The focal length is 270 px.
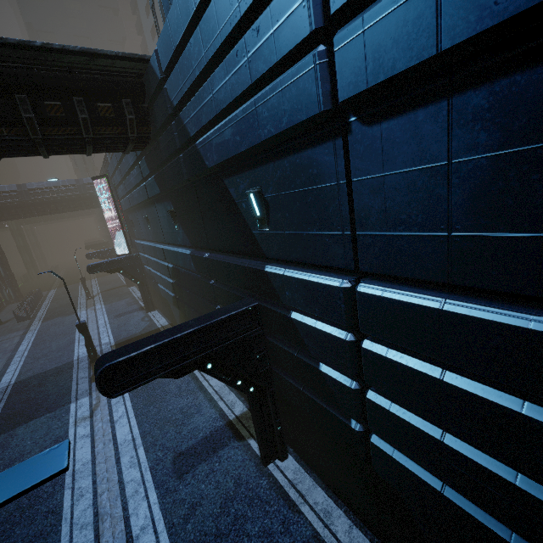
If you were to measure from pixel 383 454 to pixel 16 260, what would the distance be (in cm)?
10411

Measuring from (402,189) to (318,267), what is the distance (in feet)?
7.41

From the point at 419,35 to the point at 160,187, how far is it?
10403 mm

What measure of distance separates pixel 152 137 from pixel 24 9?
7013 centimetres

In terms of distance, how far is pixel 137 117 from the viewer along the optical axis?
9.28 m

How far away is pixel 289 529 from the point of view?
20.6 feet

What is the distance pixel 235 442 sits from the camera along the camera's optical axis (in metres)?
8.82

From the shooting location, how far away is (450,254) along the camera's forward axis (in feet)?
9.95

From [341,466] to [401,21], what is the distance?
7.72 m

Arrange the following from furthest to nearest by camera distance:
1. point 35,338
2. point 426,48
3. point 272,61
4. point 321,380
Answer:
point 35,338
point 321,380
point 272,61
point 426,48

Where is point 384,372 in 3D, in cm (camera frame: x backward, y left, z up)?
(-404, -168, -149)

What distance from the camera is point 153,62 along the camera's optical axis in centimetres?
792

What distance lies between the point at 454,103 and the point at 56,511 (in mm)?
12473

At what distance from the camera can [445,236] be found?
3.02 meters

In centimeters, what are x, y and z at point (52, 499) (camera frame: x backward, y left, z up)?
(-799, 645, -670)

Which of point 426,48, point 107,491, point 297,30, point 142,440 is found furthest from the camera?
point 142,440

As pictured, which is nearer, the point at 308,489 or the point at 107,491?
the point at 308,489

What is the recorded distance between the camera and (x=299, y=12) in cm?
349

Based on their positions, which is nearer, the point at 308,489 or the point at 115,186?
the point at 308,489

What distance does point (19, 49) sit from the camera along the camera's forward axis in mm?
7008

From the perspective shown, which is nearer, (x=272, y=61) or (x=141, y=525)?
(x=272, y=61)

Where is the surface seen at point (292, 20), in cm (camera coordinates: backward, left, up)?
(-361, -28, 333)

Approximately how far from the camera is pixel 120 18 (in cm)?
5700
